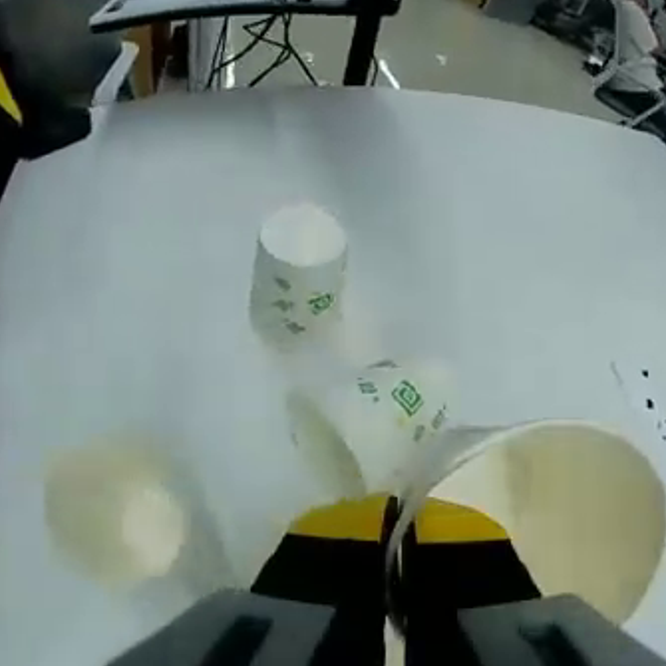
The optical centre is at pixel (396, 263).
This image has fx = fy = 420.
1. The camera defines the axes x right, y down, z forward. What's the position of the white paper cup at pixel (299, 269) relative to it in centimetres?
(-5.4, -1.2, 23.4)
